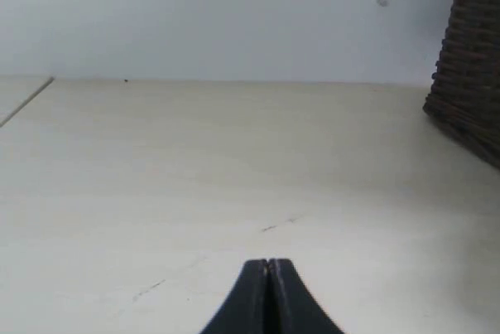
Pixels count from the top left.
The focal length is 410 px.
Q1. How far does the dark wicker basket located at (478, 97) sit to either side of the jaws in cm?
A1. right 23.7

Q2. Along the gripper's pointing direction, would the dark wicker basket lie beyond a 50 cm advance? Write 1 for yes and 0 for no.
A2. 0

